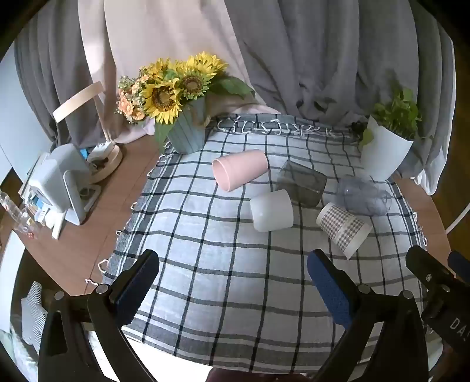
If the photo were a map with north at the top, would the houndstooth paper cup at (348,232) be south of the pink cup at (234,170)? Yes
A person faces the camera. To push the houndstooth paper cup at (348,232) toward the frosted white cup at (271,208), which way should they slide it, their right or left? Right
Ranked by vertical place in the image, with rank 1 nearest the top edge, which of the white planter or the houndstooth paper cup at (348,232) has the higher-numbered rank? The houndstooth paper cup
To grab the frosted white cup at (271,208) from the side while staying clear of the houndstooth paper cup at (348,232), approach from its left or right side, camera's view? Left
